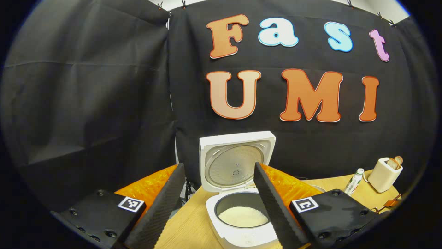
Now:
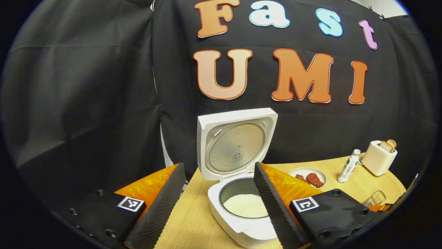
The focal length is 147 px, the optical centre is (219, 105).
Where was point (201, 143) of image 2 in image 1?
[201, 160]
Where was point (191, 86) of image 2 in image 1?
[205, 104]
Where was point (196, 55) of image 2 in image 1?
[208, 75]
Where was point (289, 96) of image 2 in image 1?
[297, 117]
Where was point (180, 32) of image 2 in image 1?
[194, 52]
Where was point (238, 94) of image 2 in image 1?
[248, 115]
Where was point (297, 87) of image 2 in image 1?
[305, 107]
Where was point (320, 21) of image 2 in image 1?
[329, 37]
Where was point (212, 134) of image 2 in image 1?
[210, 153]
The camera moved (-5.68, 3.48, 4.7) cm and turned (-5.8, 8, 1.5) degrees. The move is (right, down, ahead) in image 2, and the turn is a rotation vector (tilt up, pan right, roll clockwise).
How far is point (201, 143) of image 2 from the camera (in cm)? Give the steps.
In image 1: (201, 160)
Lens distortion: too large to triangulate
Estimated depth ≈ 33.3 cm
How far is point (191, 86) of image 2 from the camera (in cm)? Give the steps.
In image 1: (205, 104)
Lens distortion: small
Without the rotation = (205, 104) rotated by (5.8, -8, -1.5) degrees = (183, 89)
Shift in x = 183 − 191 = -8 px, too small to triangulate
Estimated depth ≈ 88.3 cm
